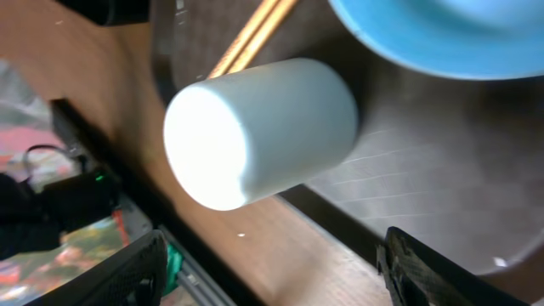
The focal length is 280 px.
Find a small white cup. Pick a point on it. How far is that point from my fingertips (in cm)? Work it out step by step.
Where the fingertips would meet: at (268, 253), depth ≈ 9.5 cm
Small white cup: at (261, 121), depth ≈ 11.4 cm
Forward = object depth - fingertip depth = 11.4 - 9.5 = 1.9 cm
Right of the fingertips ≈ -0.3 cm
Down from the fingertips ≈ -4.7 cm
Distance = √(forward² + right² + down²) = √(1.9² + (-0.3)² + (-4.7)²) = 5.1 cm
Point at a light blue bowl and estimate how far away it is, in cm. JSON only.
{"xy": [469, 39], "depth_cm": 11.5}
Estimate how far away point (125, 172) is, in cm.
35.2
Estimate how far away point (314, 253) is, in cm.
20.7
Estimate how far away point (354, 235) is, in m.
0.18
